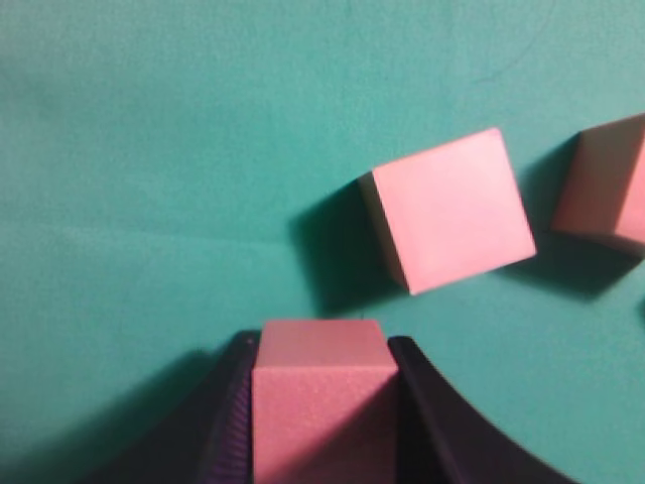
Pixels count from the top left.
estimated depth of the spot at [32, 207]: 13.9 cm
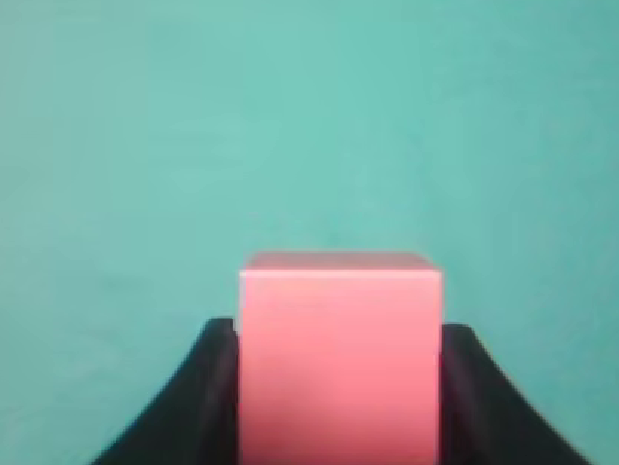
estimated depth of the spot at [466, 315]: 22.7 cm
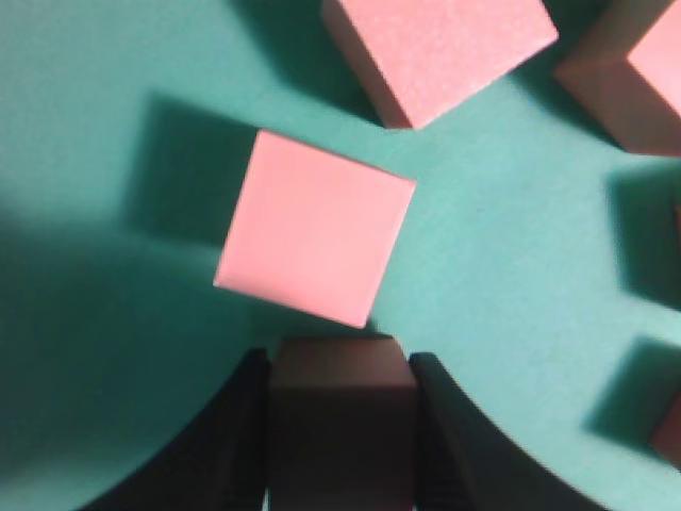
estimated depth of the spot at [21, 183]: 11.8 cm
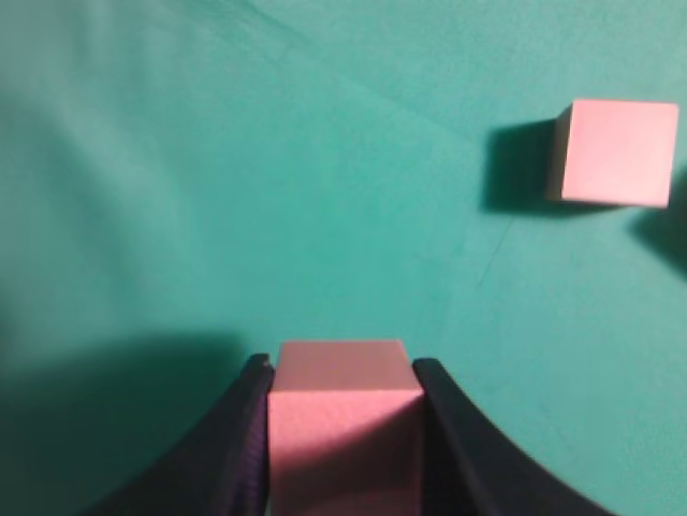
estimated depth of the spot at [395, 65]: 21.2 cm
